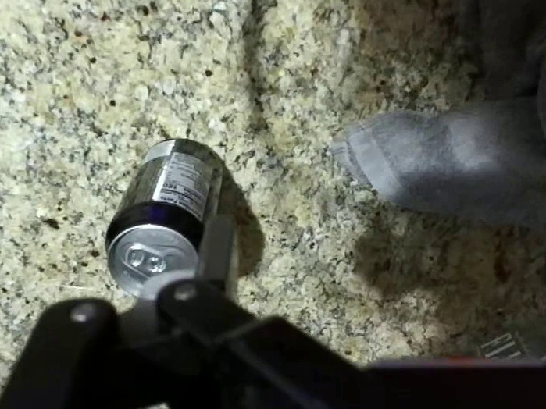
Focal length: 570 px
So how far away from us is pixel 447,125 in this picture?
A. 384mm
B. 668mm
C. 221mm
A
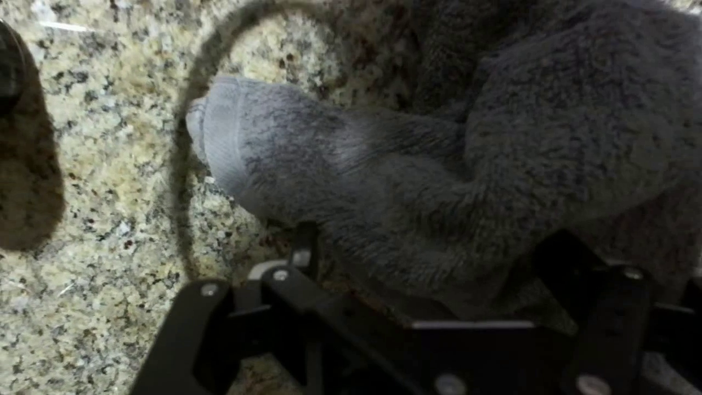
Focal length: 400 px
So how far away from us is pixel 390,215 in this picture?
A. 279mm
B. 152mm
B
